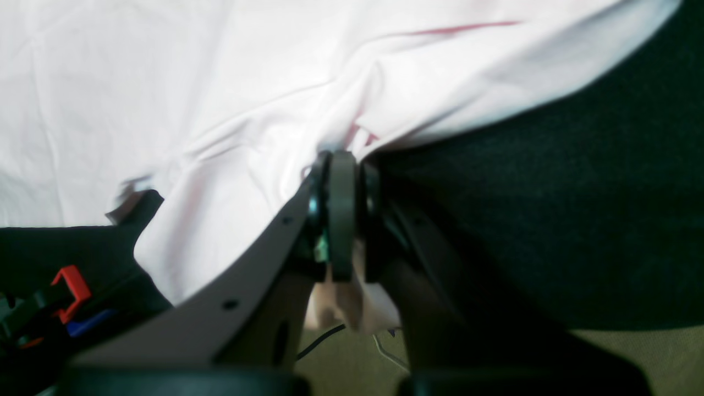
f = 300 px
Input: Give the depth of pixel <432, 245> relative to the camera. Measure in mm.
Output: 73
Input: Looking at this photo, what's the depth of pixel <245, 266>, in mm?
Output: 68
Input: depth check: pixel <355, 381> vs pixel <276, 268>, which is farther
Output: pixel <355, 381>
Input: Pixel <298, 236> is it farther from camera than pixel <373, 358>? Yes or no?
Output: no
